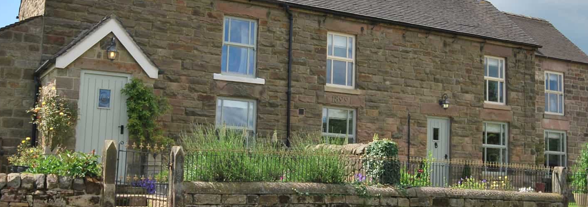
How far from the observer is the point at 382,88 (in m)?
19.0

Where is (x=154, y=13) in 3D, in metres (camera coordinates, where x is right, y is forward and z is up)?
(-3.34, 15.77, 2.16)

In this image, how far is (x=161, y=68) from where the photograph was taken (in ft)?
51.2

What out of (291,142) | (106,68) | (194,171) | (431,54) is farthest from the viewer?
(431,54)

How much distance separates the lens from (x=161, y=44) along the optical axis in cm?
1580

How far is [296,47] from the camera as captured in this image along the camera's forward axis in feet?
58.0

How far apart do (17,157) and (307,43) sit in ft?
26.1

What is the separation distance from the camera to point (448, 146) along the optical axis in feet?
66.4

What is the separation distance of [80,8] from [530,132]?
1480cm

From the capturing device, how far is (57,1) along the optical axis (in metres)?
14.6

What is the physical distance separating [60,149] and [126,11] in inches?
163

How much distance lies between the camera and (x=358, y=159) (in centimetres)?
1358

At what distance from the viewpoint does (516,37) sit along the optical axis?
72.2 feet

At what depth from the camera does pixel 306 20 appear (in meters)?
17.9

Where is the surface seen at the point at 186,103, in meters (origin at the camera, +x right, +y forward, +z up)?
(-2.56, 15.87, 0.01)

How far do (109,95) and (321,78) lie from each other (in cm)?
625

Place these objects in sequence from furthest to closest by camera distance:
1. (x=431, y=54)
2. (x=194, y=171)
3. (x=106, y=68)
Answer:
(x=431, y=54), (x=106, y=68), (x=194, y=171)

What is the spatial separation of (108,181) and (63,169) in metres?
0.74

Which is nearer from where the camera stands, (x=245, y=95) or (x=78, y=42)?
(x=78, y=42)

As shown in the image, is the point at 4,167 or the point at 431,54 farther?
the point at 431,54

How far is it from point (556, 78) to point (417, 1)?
24.4 ft

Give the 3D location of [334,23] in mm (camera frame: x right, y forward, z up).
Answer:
(1124, 18410, 2204)

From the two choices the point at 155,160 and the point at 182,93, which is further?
the point at 182,93
